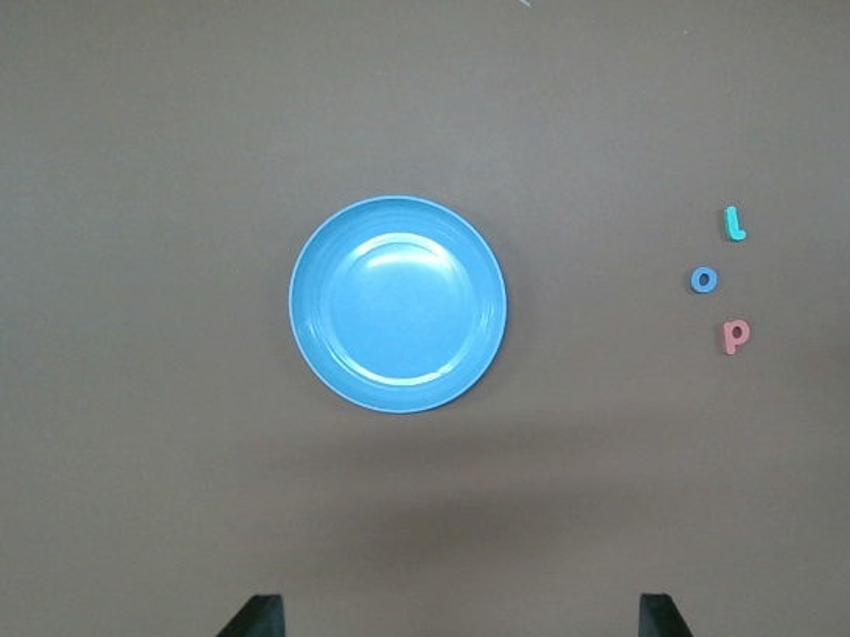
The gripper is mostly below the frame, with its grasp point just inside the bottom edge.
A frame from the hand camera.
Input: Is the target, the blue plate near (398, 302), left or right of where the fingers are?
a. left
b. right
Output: a
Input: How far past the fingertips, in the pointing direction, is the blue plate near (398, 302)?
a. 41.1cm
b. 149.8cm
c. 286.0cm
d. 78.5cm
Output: a
